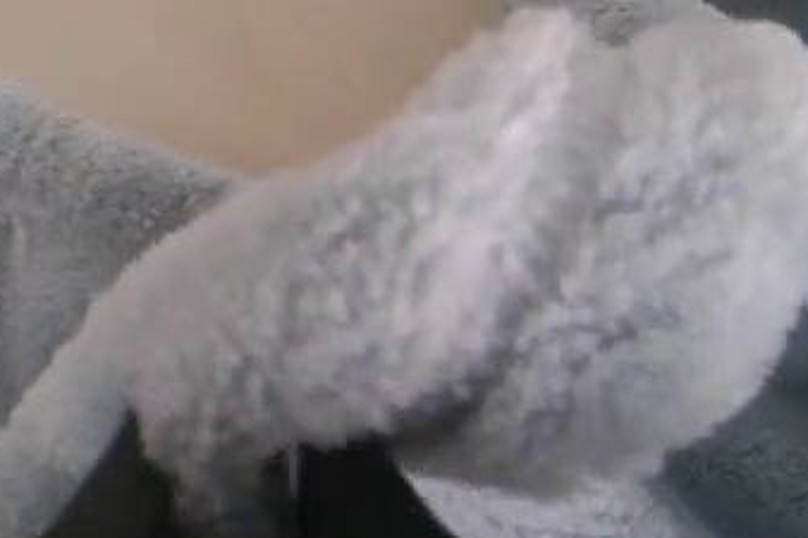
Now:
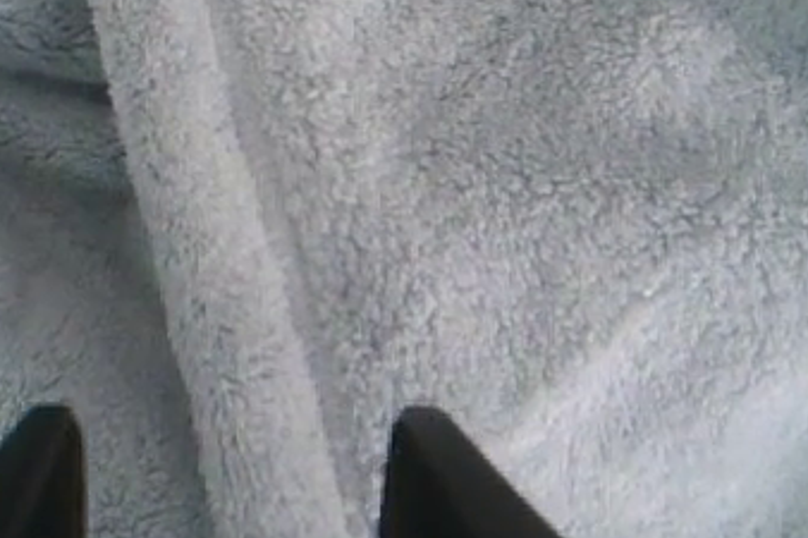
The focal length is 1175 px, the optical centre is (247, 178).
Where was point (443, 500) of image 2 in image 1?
on the gripper
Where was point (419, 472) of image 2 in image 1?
on the gripper
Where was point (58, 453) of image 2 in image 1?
on the gripper
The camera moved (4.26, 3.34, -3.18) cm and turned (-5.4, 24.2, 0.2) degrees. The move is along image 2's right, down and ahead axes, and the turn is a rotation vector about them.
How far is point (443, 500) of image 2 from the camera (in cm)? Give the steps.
Same point in image 1: it moves with the camera, so can't triangulate
Depth by eye: about 9.7 cm
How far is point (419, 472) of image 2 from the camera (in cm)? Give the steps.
Same point in image 1: it moves with the camera, so can't triangulate
Depth by eye: about 10.3 cm
